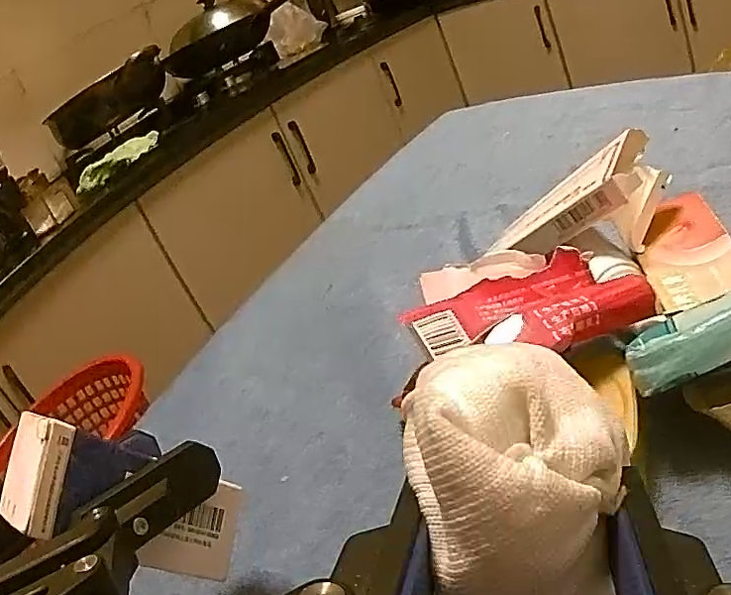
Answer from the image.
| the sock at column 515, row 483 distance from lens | 9.4 centimeters |
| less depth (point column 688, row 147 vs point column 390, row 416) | point column 390, row 416 |
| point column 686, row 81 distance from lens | 49.5 centimeters |
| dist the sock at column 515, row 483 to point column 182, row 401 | 32.3 centimeters |
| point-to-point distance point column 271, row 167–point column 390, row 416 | 105.7 centimeters |
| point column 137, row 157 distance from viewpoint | 109.0 centimeters |
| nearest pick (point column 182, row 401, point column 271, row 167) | point column 182, row 401 |
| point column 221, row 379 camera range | 38.2 centimeters |
